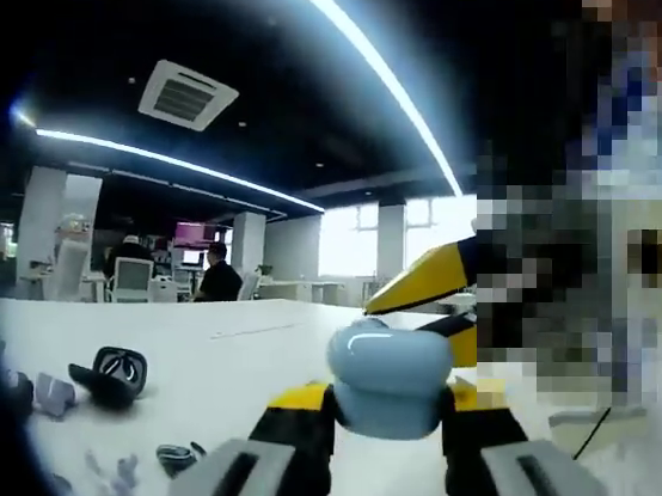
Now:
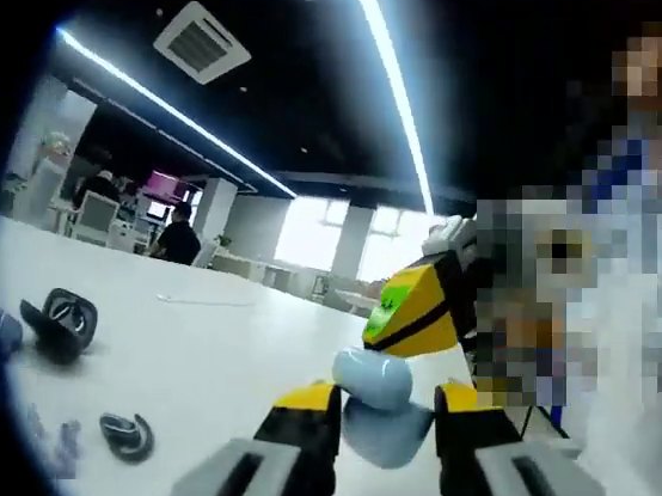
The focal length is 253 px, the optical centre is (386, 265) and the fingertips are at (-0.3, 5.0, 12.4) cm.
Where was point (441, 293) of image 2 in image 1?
[462, 274]
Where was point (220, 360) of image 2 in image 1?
[273, 380]
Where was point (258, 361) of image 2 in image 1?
[311, 374]
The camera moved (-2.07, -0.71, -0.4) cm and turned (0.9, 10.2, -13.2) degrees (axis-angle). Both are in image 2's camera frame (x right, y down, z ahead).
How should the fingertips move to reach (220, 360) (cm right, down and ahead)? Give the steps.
Same point in image 1: (273, 380)
Lens distortion: too large to triangulate
Depth ≈ 24.8 cm
Right of the camera ≈ -20.6 cm
Down from the camera ≈ 11.7 cm
Offset = (right, down, depth) - fingertips = (-20.6, 11.7, 24.8) - (-0.3, 5.0, 12.4) = (-20.3, 6.7, 12.4) cm
Would the fingertips close on that exact spot? no
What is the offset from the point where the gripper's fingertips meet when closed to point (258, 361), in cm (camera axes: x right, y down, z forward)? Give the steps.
Same point in image 1: (311, 374)
Lens distortion: too large to triangulate
Depth ≈ 29.2 cm
Right of the camera ≈ -17.3 cm
Down from the camera ≈ 12.9 cm
Offset = (right, down, depth) - fingertips = (-17.3, 12.9, 29.2) - (-0.3, 5.0, 12.4) = (-17.0, 7.9, 16.8) cm
Would the fingertips close on that exact spot? no
